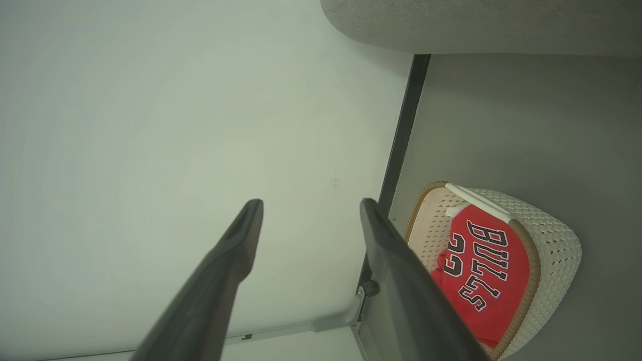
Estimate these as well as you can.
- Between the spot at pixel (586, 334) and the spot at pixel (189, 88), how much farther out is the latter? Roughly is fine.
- 17 cm
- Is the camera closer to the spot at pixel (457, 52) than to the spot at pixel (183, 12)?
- yes
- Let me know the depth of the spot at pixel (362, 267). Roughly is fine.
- 92 cm
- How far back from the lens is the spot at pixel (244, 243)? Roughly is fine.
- 9 cm
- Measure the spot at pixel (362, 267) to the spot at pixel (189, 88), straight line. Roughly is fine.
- 77 cm
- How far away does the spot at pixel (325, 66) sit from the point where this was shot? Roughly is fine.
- 55 cm
